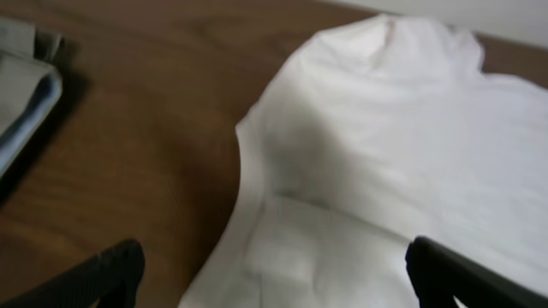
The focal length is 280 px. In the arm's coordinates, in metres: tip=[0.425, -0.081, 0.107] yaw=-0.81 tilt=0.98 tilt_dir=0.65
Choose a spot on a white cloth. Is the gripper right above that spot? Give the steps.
White cloth: pixel (392, 139)
Spot straight below the gripper: (248, 281)
Offset right in the image ≈ 0.130 m
Offset up in the image ≈ 0.125 m
Image right, in the arm's axes = (cos(yaw), sin(yaw)) = (cos(-0.81), sin(-0.81)) = (0.689, -0.724)
Image up, in the arm's axes = (-sin(yaw), cos(yaw)) = (0.724, 0.689)
Move = offset right × image right + offset up × image up = 0.130 × (0.689, -0.724) + 0.125 × (0.724, 0.689) = (0.180, -0.008) m
New position = tip + move = (0.425, -0.081) + (0.180, -0.008) = (0.605, -0.089) m
Length of the move = √(0.180² + (-0.008)²) = 0.180 m
Lined up (within 0.02 m)? 0.180 ≥ 0.02, so no
